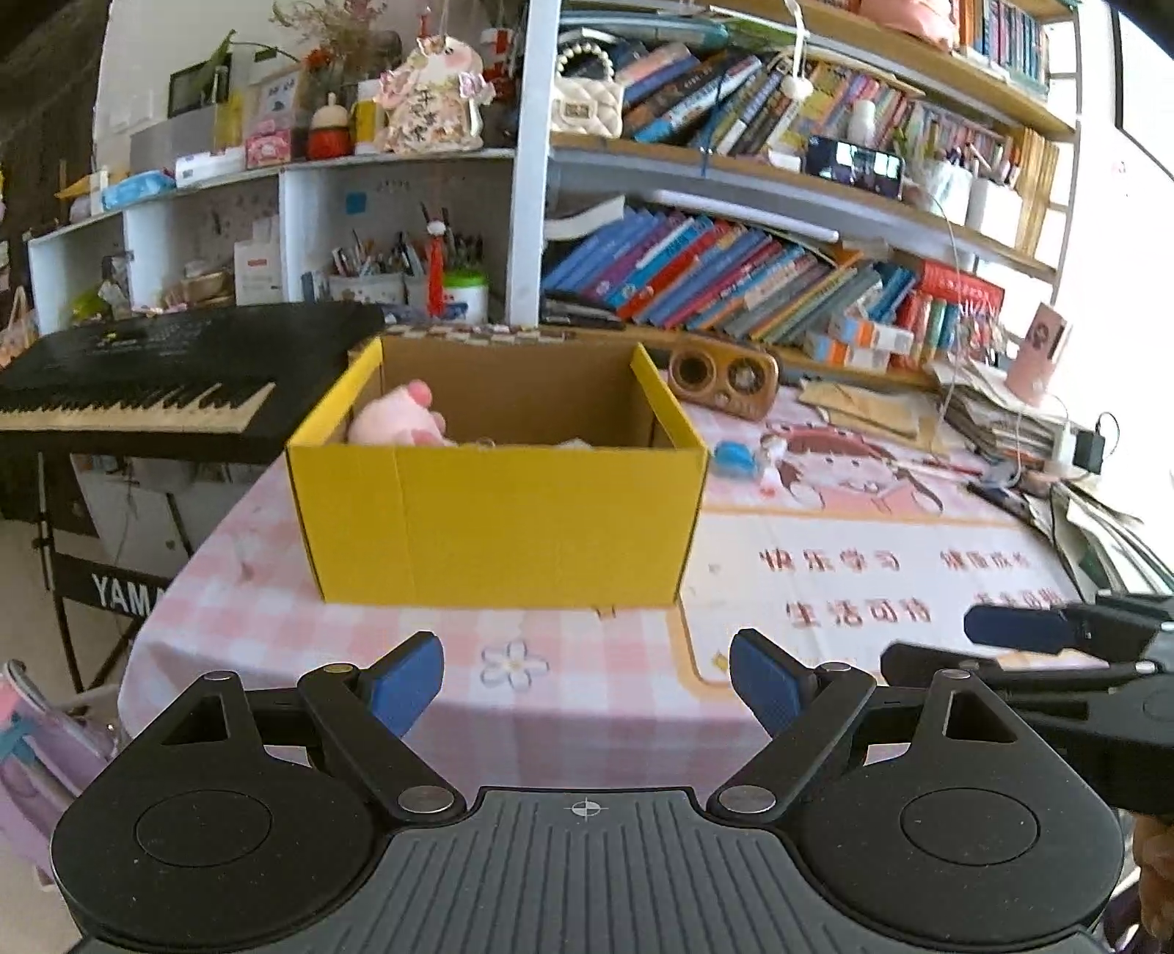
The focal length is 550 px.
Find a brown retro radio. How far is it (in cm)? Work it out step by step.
Position in the image: (723, 376)
Edges: (670, 359), (776, 391)
Size in pixels = sqrt((776 - 670)^2 + (391 - 359)^2) = 111 px
True size: about 13.7 cm
Depth = focal length * true size / size in pixels = 550 * 13.7 / 111 = 67.9 cm
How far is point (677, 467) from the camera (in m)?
0.302
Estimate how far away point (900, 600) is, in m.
0.388
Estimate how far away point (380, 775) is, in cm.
6.3
